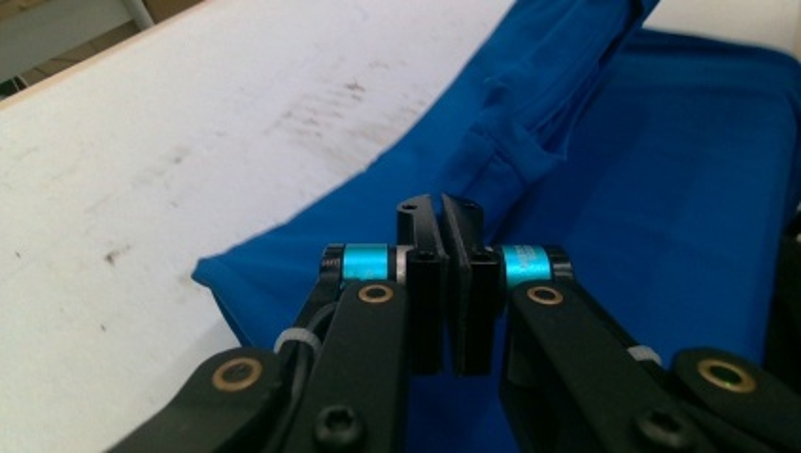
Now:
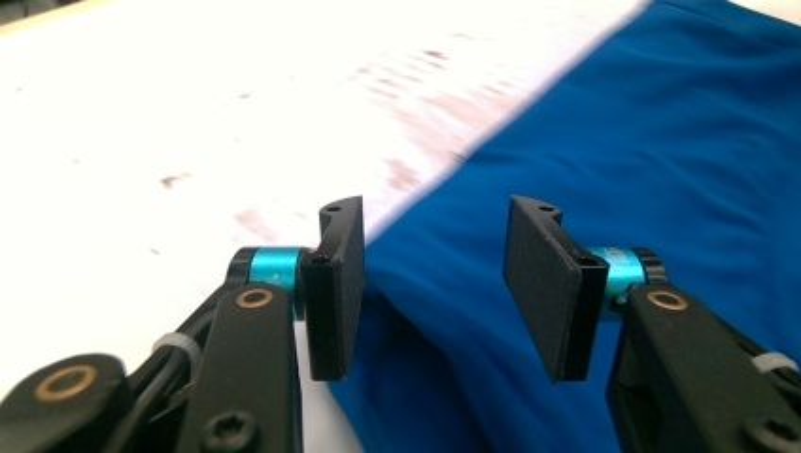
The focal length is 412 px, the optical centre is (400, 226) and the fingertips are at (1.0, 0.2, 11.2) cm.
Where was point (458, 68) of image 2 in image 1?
[377, 97]
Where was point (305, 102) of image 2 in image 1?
[235, 155]
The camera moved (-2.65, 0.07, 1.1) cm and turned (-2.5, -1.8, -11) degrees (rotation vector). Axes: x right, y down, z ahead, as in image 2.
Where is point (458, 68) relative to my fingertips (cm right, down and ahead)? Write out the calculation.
In image 1: (377, 97)
Lens distortion: small
Corrected for the turn = (377, 97) rotated by (2.5, 1.8, 11) degrees = (417, 76)
Parallax in x = 417 - 458 = -41 px
Pixels from centre = 417 - 400 = 17 px
Depth = (focal length * move right - pixels from centre * move ahead) / parallax = (412 * (-2.65) - 17 * 1.1) / (-41) = (-1091.8 - 18.7) / (-41) = -1110.5 / (-41) = 27.1 cm
Right of the camera = (x - centre x) * depth / focal length = (458 - 400) * 27.1 / 412 = 3.8 cm
Down from the camera = (y - centre y) * depth / focal length = (68 - 226) * 27.1 / 412 = -10.4 cm
Offset = (right, down, depth) - fingertips = (3.8, -10.4, 27.1) - (1.0, 0.2, 11.2) = (2.8, -10.6, 15.9) cm
Is that point where the fingertips would close? no
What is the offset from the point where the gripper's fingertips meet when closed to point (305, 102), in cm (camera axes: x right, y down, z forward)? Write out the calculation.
In image 1: (235, 155)
Lens distortion: small
Corrected for the turn = (235, 155) rotated by (2.5, 1.8, 11) degrees = (266, 108)
Parallax in x = 266 - 305 = -39 px
Pixels from centre = 266 - 400 = -134 px
Depth = (focal length * move right - pixels from centre * move ahead) / parallax = (412 * (-2.65) - (-134) * 1.1) / (-39) = (-1091.8 - (-147.4)) / (-39) = -944.4 / (-39) = 24.2 cm
Right of the camera = (x - centre x) * depth / focal length = (305 - 400) * 24.2 / 412 = -5.6 cm
Down from the camera = (y - centre y) * depth / focal length = (102 - 226) * 24.2 / 412 = -7.3 cm
Offset = (right, down, depth) - fingertips = (-5.6, -7.3, 24.2) - (1.0, 0.2, 11.2) = (-6.6, -7.5, 13.0) cm
Is that point where the fingertips would close? no
